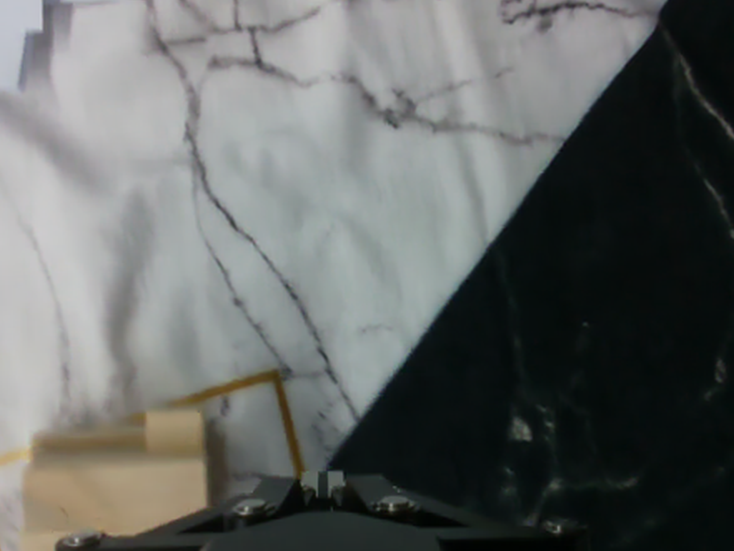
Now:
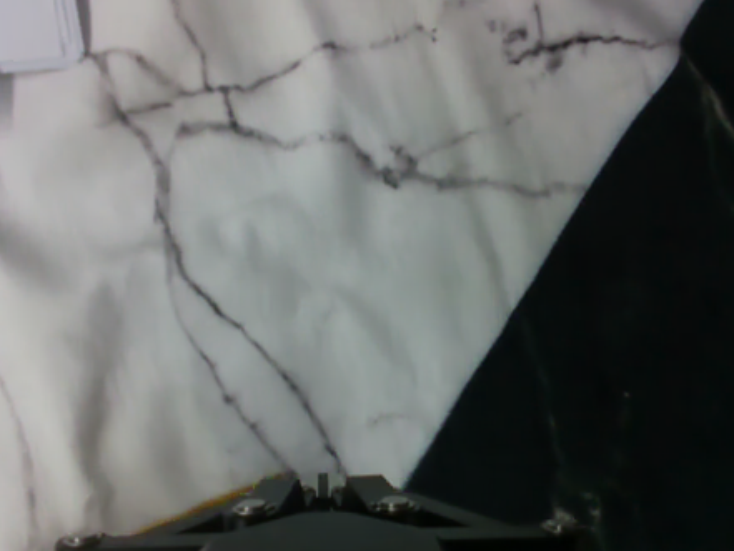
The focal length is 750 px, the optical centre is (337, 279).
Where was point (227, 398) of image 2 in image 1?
[236, 301]
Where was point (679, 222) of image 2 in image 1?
[646, 175]
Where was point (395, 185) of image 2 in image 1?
[395, 125]
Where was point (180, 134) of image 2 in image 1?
[211, 66]
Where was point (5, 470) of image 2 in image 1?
[45, 344]
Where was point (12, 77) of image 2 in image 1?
[71, 6]
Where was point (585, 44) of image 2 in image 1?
[572, 9]
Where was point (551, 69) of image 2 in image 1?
[541, 29]
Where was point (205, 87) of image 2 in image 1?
[235, 26]
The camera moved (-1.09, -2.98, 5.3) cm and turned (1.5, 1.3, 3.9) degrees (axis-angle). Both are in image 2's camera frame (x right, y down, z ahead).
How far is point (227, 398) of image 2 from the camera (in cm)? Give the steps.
Same point in image 1: (236, 301)
Lens distortion: small
With the camera's turn undone = (236, 301) rotated by (-1.5, -1.3, -3.9) degrees = (221, 328)
Parallax in y = 328 − 398 = -70 px
Pixels from centre = 328 − 279 = 49 px
Depth = (focal length × move down − pixels from centre × move ahead) / parallax = (750 × (-2.98) − 49 × 5.3) / (-70) = (-2235 − 259.7) / (-70) = -2494.7 / (-70) = 35.6 cm
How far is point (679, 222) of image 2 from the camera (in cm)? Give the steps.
Same point in image 1: (646, 175)
Lens distortion: small
With the camera's turn undone = (646, 175) rotated by (-1.5, -1.3, -3.9) degrees = (618, 176)
Parallax in x = 618 − 679 = -61 px
Pixels from centre = 618 − 337 = 281 px
Depth = (focal length × move right − pixels from centre × move ahead) / parallax = (750 × (-1.09) − 281 × 5.3) / (-61) = (-817.5 − 1489.3) / (-61) = -2306.8 / (-61) = 37.8 cm
